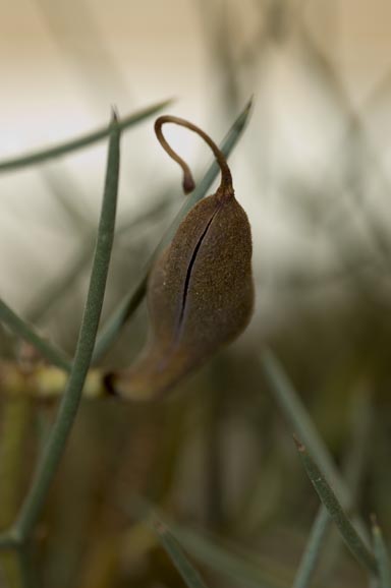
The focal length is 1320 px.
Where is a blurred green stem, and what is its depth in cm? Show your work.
Position in the image: (81, 354)
Endpoints: (23, 543), (115, 119)
Apparent size = sqrt((115 - 23)^2 + (543 - 119)^2) = 434 px
True size ≈ 2.5 cm
Distance = focal length * true size / apparent size = 1320 * 2.5 / 434 = 7.6 cm
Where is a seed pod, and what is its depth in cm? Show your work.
Position in the image: (193, 285)
Endpoints: (159, 395), (224, 157)
Apparent size = sqrt((224 - 159)^2 + (395 - 157)^2) = 247 px
True size ≈ 1.4 cm
Distance = focal length * true size / apparent size = 1320 * 1.4 / 247 = 7.5 cm
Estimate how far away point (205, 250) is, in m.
0.074
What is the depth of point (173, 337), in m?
0.082
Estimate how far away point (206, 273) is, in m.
0.075
